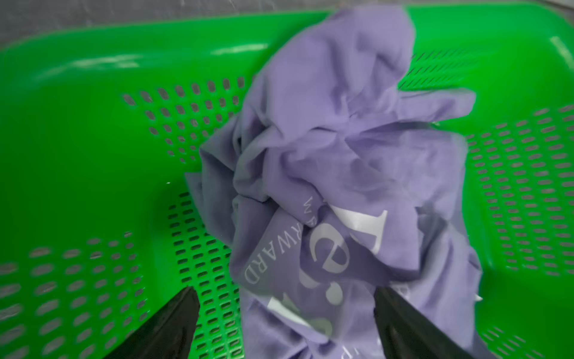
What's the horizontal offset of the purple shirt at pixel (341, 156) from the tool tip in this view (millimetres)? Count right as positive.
+37
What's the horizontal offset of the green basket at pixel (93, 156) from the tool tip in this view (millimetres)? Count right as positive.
-94
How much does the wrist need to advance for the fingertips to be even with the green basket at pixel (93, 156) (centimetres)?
3.0
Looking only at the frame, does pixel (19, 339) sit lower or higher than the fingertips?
lower
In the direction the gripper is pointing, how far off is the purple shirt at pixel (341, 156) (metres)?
0.063
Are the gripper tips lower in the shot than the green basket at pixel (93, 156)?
yes
